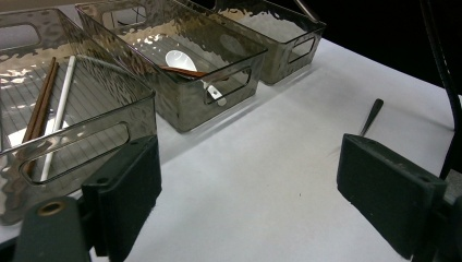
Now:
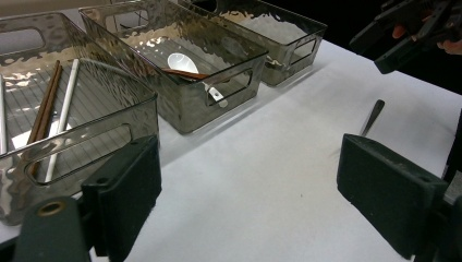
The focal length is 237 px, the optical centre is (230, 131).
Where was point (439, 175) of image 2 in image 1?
[437, 174]
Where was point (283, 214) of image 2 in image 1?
[282, 213]
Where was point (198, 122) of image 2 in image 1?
[197, 121]
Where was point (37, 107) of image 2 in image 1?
[33, 104]
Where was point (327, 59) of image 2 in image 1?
[326, 58]
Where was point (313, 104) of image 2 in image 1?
[311, 102]
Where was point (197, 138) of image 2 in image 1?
[196, 136]
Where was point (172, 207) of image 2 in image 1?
[170, 207]
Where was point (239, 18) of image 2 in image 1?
[238, 15]
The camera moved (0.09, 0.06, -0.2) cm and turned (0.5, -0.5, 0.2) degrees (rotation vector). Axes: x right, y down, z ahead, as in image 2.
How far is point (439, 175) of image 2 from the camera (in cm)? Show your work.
In image 1: (437, 174)
Lens distortion: small
With the camera's turn undone = (437, 174) rotated by (-0.5, 0.5, -0.2) degrees = (441, 176)
Shift in x = 441 - 439 = 2 px, too small to triangulate
Estimated depth: about 30.8 cm
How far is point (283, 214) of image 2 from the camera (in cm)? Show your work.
In image 1: (282, 213)
Lens distortion: small
With the camera's turn undone = (282, 213) rotated by (-0.5, 0.5, -0.2) degrees = (285, 215)
Shift in x = 285 - 283 = 2 px, too small to triangulate
Estimated depth: about 24.1 cm
